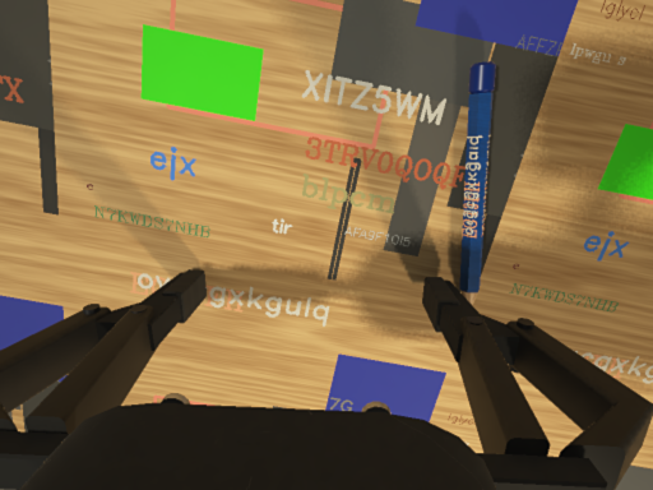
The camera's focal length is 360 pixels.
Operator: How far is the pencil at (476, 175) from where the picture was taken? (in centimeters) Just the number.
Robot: 12.9
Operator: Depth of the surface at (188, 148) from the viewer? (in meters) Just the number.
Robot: 0.136
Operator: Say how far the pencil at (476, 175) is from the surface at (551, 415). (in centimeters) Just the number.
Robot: 12.5
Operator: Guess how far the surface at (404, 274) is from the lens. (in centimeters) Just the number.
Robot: 15.0
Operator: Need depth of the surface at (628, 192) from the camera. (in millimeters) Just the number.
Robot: 137
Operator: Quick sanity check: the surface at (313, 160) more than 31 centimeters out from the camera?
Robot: No
